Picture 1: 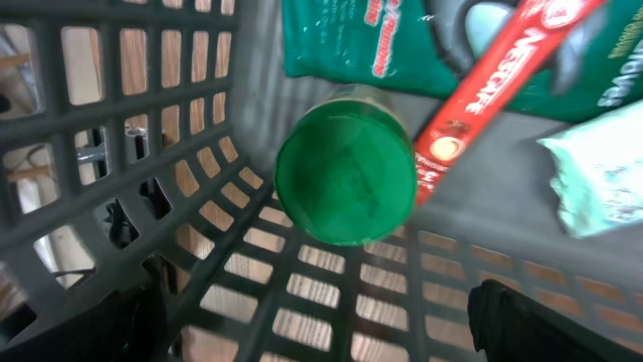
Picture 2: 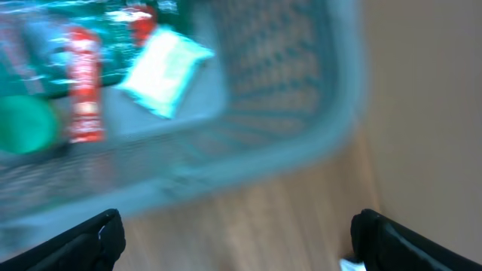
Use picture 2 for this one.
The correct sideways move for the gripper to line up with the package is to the left.
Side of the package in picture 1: right.
